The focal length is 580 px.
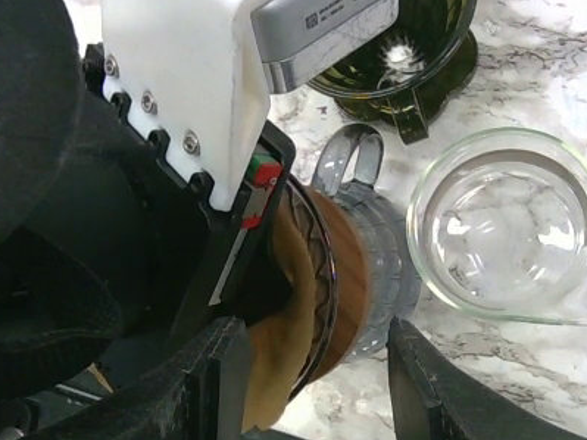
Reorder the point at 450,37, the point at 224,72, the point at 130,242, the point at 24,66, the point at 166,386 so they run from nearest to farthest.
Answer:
the point at 24,66
the point at 166,386
the point at 224,72
the point at 130,242
the point at 450,37

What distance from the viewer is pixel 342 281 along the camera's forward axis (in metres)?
0.252

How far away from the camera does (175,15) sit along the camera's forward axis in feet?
0.426

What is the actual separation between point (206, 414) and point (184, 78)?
76mm

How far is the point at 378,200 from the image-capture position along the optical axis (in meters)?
0.341

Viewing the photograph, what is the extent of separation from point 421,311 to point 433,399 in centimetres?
26.4

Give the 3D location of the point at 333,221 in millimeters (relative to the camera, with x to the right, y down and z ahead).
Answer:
(18, 1, 257)

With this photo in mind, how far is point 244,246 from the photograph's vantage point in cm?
16.0

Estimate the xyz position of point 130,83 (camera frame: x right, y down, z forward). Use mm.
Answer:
(-43, -36, 160)

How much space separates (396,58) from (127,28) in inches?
9.89

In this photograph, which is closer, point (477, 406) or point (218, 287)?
point (477, 406)

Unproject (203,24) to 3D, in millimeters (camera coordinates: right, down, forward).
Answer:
(-18, -40, 123)

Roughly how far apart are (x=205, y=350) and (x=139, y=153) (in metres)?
0.065

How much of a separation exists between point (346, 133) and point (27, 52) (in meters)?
0.240

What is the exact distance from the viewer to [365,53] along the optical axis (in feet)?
1.194

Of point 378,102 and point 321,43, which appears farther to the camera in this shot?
point 378,102

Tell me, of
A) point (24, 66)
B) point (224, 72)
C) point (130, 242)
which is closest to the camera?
point (24, 66)

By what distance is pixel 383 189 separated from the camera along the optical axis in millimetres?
361

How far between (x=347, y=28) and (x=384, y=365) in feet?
0.850

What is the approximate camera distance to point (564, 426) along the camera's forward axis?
0.308 metres

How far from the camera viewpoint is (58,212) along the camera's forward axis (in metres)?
0.139

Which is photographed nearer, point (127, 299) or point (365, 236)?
point (127, 299)

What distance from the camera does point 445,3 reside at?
0.309 meters
